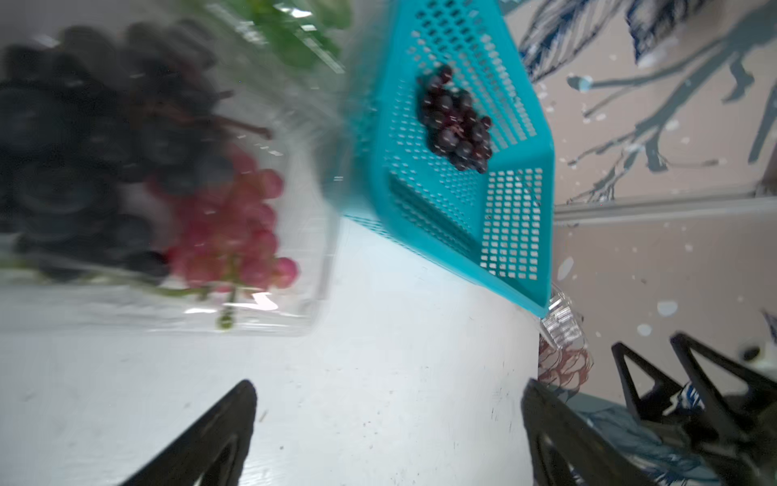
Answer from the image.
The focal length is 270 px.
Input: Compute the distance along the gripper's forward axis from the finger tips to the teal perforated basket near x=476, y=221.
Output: Around 34.2 centimeters to go.
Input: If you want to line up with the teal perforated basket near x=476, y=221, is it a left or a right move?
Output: Hmm, right.
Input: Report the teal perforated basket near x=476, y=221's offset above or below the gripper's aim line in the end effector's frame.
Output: You'd move 9.0 centimeters down.
